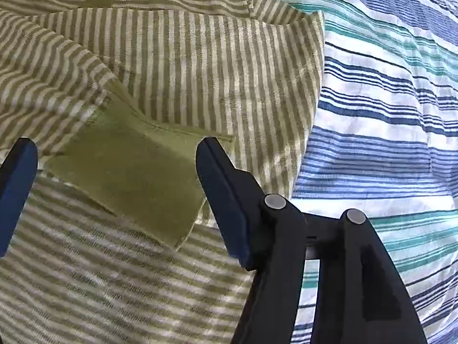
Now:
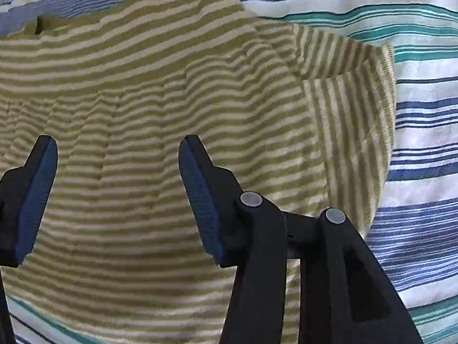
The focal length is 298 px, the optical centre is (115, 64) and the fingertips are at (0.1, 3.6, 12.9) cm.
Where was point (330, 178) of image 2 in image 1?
[275, 93]
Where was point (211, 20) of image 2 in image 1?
out of view
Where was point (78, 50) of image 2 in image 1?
out of view
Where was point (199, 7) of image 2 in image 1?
out of view
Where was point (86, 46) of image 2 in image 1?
out of view
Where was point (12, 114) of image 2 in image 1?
out of view
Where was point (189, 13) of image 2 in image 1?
out of view
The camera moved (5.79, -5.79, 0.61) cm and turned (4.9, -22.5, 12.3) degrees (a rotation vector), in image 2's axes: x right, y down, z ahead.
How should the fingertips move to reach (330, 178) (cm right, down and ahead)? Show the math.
Match in image 1: (275, 93)
Lens distortion: too large to triangulate
Depth ≈ 11.9 cm
Right of the camera ≈ 11.5 cm
Down from the camera ≈ 6.0 cm
From the fingertips = (right, down, depth) − fingertips = (11.5, 6.0, 11.9) − (0.1, 3.6, 12.9) = (11.4, 2.4, -1.0) cm
Between the fingers? no
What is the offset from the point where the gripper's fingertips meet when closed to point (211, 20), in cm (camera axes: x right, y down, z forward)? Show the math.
Match in image 1: out of view, so can't triangulate
Depth ≈ 20.8 cm
Right of the camera ≈ 7.0 cm
Down from the camera ≈ -3.3 cm
From the fingertips = (right, down, depth) − fingertips = (7.0, -3.3, 20.8) − (0.1, 3.6, 12.9) = (6.9, -6.9, 7.9) cm
Between the fingers? no
